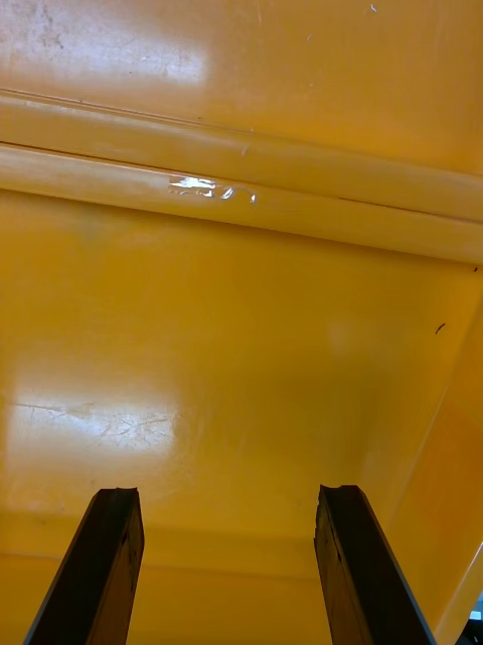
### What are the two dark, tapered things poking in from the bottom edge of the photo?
Gripper fingers

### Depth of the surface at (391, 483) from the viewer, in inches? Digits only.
10.8

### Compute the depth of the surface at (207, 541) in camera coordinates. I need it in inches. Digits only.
11.3

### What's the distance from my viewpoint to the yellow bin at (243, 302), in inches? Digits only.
8.8

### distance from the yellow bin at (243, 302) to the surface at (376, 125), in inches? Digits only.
4.4

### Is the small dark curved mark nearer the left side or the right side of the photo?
The right side

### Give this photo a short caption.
Gripper facing a scuffed, glossy yellow-orange surface

